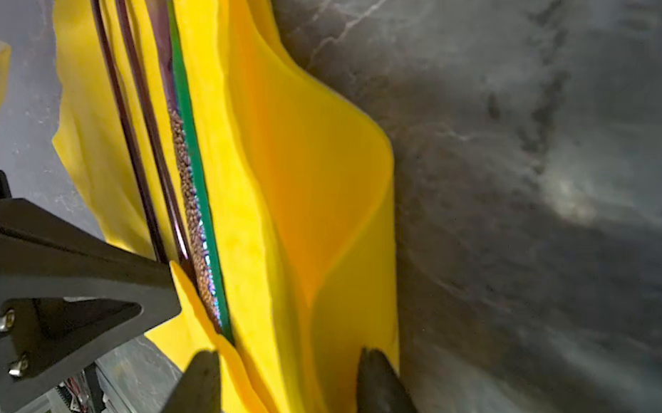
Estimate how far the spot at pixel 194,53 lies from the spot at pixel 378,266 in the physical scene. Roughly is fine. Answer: Looks like 7 centimetres.
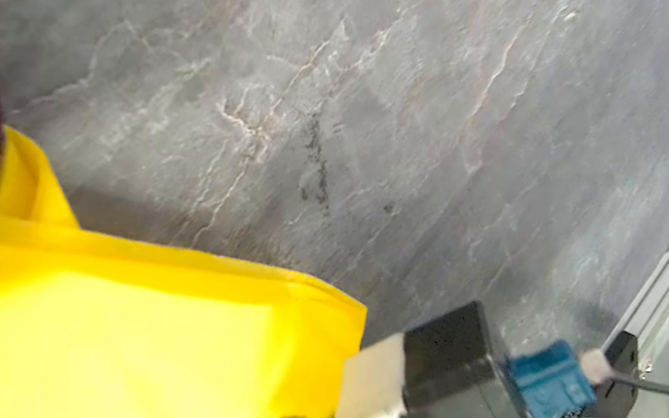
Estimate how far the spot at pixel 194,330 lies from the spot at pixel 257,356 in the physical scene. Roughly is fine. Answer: Looks like 3 centimetres.
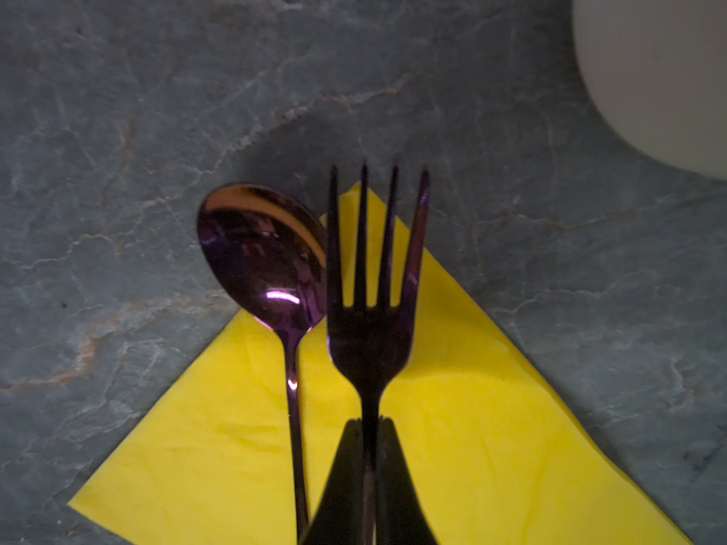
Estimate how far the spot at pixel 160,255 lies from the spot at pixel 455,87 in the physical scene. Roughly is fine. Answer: Looks like 11 centimetres.
